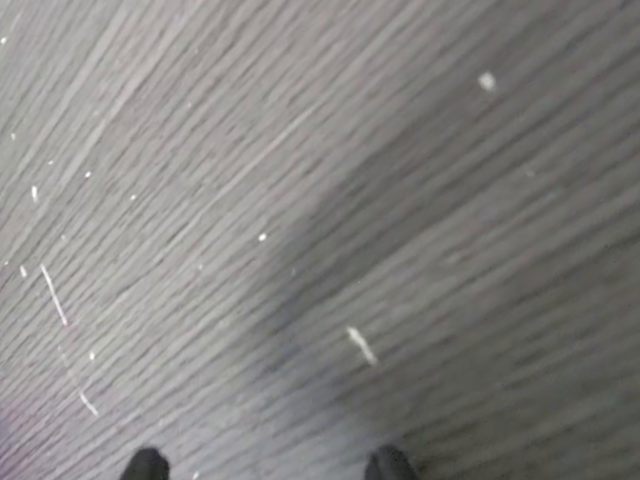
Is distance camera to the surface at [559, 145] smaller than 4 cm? no
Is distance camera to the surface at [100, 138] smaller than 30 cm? yes
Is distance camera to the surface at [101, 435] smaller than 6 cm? no
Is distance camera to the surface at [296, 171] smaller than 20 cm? yes
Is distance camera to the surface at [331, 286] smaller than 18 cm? yes
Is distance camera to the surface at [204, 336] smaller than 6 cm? no
